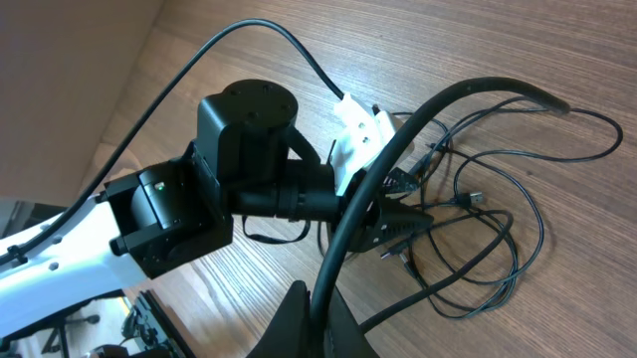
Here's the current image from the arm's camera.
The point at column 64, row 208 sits 835 mm from the camera.
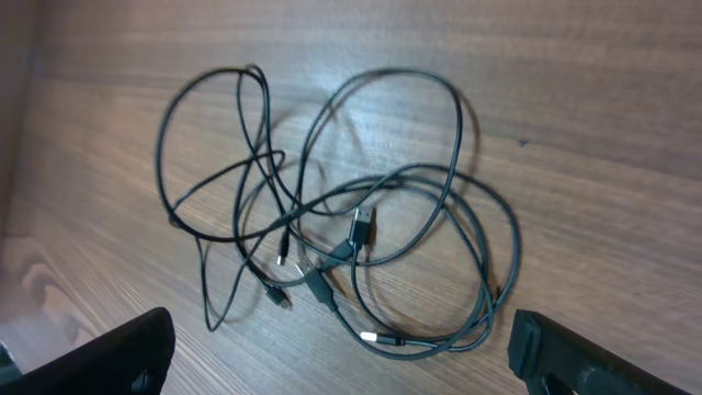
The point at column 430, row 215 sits 252 mm from the camera.
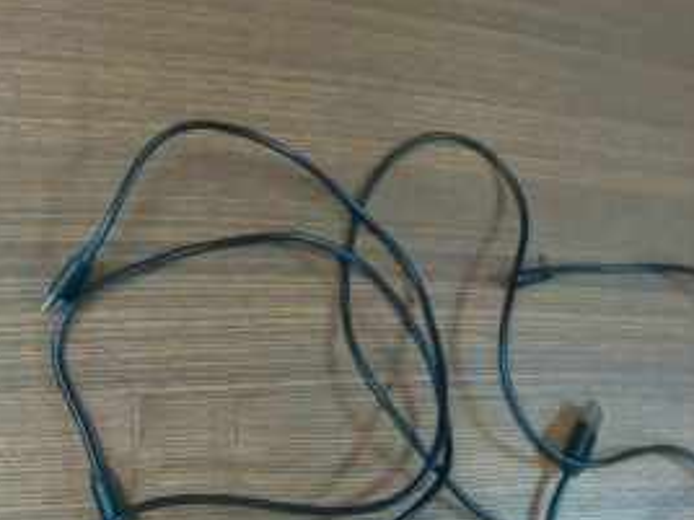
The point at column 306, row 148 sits 369 mm from the camera.
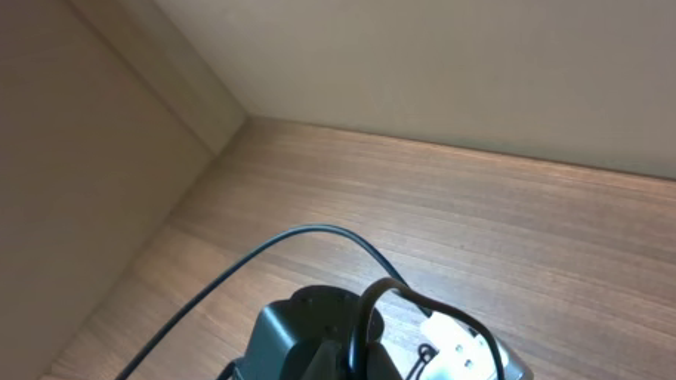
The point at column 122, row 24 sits 812 mm from the camera.
